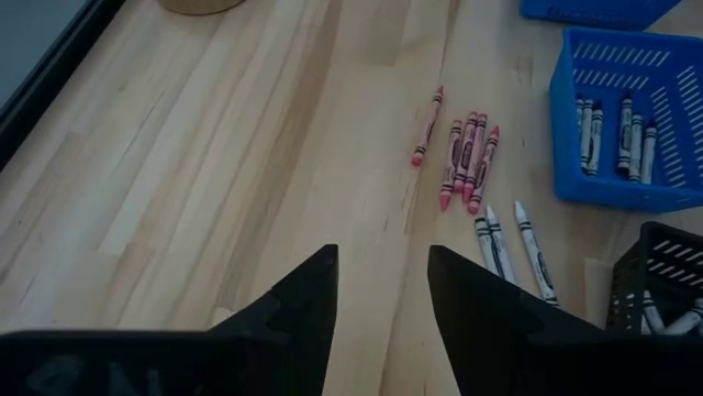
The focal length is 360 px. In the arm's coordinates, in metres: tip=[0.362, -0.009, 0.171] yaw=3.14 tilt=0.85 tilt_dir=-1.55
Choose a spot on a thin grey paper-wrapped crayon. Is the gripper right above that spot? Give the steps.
Thin grey paper-wrapped crayon: pixel (626, 106)
Going straight down, the gripper lands at: (373, 340)
Offset right in the image ≈ 0.240 m
Offset up in the image ≈ 0.198 m
Image right, in the arm's axes = (cos(yaw), sin(yaw)) = (cos(3.14), sin(3.14)) = (-1.000, 0.002)
Image up, in the arm's axes = (-sin(yaw), cos(yaw)) = (-0.002, -1.000)
Move = offset right * image right + offset up * image up = 0.240 * (-1.000, 0.002) + 0.198 * (-0.002, -1.000) = (-0.240, -0.198) m
Goal = tip + move = (0.362, -0.009) + (-0.240, -0.198) = (0.122, -0.207) m
Distance to move = sqrt((-0.240)^2 + (-0.198)^2) = 0.311 m
Lined up (within 0.02 m)? 0.311 >= 0.02, so no
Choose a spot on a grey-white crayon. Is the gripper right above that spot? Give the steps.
Grey-white crayon: pixel (543, 278)
Going straight down, the gripper lands at: (373, 340)
Offset right in the image ≈ 0.131 m
Offset up in the image ≈ 0.042 m
Image right, in the arm's axes = (cos(yaw), sin(yaw)) = (cos(3.14), sin(3.14)) = (-1.000, 0.002)
Image up, in the arm's axes = (-sin(yaw), cos(yaw)) = (-0.002, -1.000)
Move = offset right * image right + offset up * image up = 0.131 * (-1.000, 0.002) + 0.042 * (-0.002, -1.000) = (-0.131, -0.042) m
Goal = tip + move = (0.362, -0.009) + (-0.131, -0.042) = (0.231, -0.051) m
Distance to move = sqrt((-0.131)^2 + (-0.042)^2) = 0.138 m
Lined up (within 0.02 m)? 0.138 >= 0.02, so no
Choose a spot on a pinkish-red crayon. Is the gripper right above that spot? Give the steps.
Pinkish-red crayon: pixel (419, 154)
Going straight down, the gripper lands at: (373, 340)
Offset right in the image ≈ 0.046 m
Offset up in the image ≈ 0.156 m
Image right, in the arm's axes = (cos(yaw), sin(yaw)) = (cos(3.14), sin(3.14)) = (-1.000, 0.002)
Image up, in the arm's axes = (-sin(yaw), cos(yaw)) = (-0.002, -1.000)
Move = offset right * image right + offset up * image up = 0.046 * (-1.000, 0.002) + 0.156 * (-0.002, -1.000) = (-0.046, -0.156) m
Goal = tip + move = (0.362, -0.009) + (-0.046, -0.156) = (0.316, -0.165) m
Distance to move = sqrt((-0.046)^2 + (-0.156)^2) = 0.163 m
Lined up (within 0.02 m)? 0.163 >= 0.02, so no
